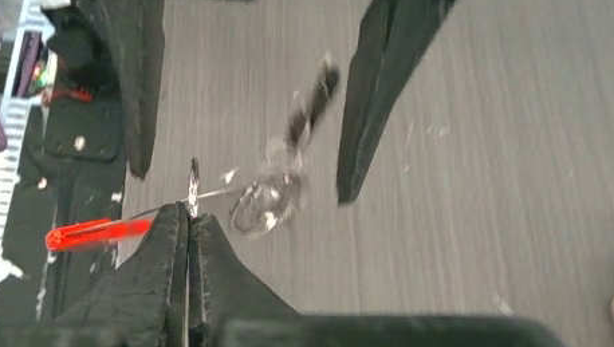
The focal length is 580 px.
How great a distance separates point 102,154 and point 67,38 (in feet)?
0.40

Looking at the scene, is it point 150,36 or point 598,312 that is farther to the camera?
point 598,312

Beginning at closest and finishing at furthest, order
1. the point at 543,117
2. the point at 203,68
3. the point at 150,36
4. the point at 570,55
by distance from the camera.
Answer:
the point at 150,36 < the point at 203,68 < the point at 543,117 < the point at 570,55

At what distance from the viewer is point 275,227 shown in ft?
1.85

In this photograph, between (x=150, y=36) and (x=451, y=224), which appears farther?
(x=451, y=224)

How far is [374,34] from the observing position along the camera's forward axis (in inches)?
7.80

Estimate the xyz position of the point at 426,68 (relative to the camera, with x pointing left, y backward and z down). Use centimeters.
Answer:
(-13.1, -68.7, -11.9)

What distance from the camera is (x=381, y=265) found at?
0.58 metres

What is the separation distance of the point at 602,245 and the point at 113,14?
24.60 inches

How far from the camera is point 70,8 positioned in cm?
42.4

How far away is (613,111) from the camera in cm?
74.3

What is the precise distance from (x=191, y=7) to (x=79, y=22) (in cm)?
20.6

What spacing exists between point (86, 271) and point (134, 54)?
14.31 inches

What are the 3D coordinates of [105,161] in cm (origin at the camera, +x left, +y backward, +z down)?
(19.2, -53.0, -1.1)

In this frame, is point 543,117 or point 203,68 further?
point 543,117

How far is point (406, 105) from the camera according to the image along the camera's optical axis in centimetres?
66.1

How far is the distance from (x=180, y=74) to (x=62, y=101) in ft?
0.41

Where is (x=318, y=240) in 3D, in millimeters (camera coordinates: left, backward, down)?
(-8, -573, 64)

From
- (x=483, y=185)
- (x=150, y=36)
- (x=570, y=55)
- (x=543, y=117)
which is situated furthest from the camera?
(x=570, y=55)

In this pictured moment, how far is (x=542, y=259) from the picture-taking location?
0.64 m

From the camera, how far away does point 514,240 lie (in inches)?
25.17

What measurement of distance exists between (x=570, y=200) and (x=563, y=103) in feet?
0.39

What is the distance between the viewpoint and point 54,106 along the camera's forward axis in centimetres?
52.8
